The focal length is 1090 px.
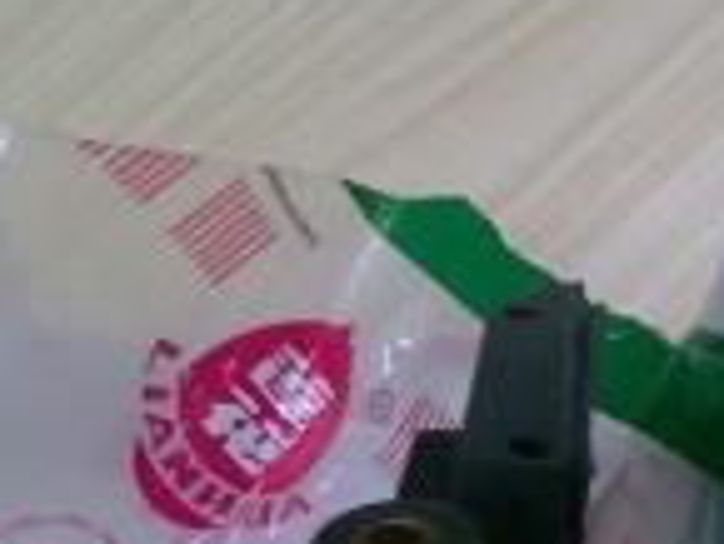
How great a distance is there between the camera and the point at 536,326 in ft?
0.32

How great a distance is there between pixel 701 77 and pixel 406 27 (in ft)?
0.20

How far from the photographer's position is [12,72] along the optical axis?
0.26 meters

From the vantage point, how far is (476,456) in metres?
0.08

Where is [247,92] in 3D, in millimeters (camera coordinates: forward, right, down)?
(223, -21, -34)

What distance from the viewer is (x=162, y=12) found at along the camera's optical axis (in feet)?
0.82

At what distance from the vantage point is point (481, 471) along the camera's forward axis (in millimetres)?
78

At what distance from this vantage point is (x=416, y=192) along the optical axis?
0.630ft

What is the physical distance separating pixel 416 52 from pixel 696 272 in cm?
7.6

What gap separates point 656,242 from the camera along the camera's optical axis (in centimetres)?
16.6

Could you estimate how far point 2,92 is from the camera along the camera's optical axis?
0.835ft

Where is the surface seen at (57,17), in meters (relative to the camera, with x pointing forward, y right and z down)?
(0.263, -0.064, -0.055)

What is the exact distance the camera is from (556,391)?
8.7 cm

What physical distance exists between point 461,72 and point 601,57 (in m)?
0.03

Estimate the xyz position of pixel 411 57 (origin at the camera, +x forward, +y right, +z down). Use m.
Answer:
(0.211, 0.010, -0.040)
